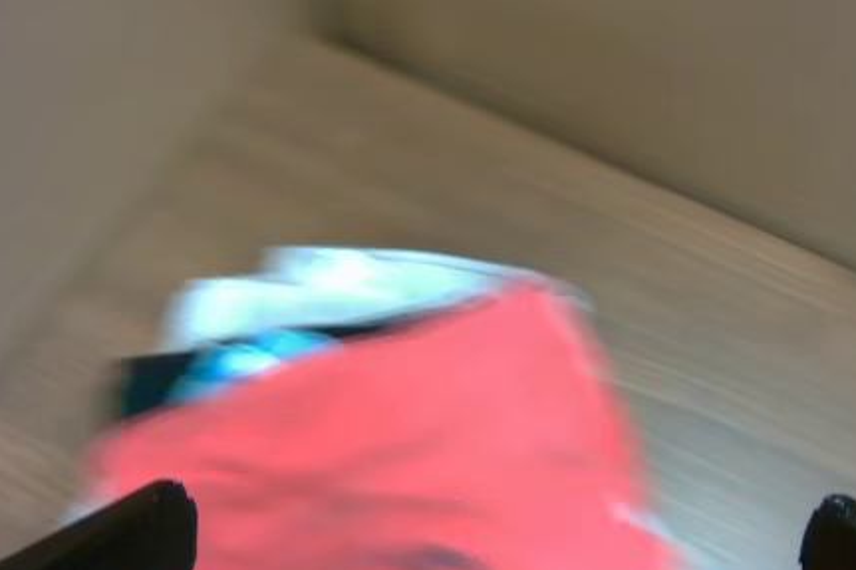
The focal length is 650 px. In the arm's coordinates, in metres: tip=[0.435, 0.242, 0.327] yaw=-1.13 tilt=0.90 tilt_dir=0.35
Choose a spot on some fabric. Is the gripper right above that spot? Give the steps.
Fabric: pixel (408, 469)
Spot straight below the gripper: (448, 565)
Gap right in the picture ≈ -0.019 m
Gap up in the picture ≈ 0.039 m
Picture right, in the arm's axes = (cos(yaw), sin(yaw)) = (cos(-1.13), sin(-1.13)) = (0.427, -0.904)
Picture up, in the arm's axes = (-sin(yaw), cos(yaw)) = (0.904, 0.427)
Move = gap right × picture right + gap up × picture up = -0.019 × (0.427, -0.904) + 0.039 × (0.904, 0.427) = (0.027, 0.034) m
Target = tip + move = (0.435, 0.242) + (0.027, 0.034) = (0.462, 0.276) m
Distance to move = √(0.027² + 0.034²) = 0.043 m
Lined up (within 0.02 m)? 0.043 ≥ 0.02, so no
